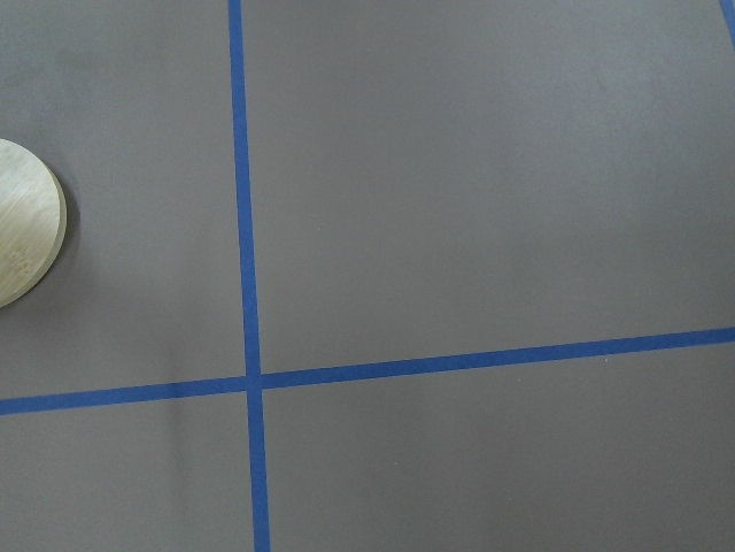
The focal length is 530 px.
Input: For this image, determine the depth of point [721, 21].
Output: 42.6 centimeters
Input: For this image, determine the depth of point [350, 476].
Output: 34.9 centimeters
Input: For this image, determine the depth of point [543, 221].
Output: 38.8 centimeters
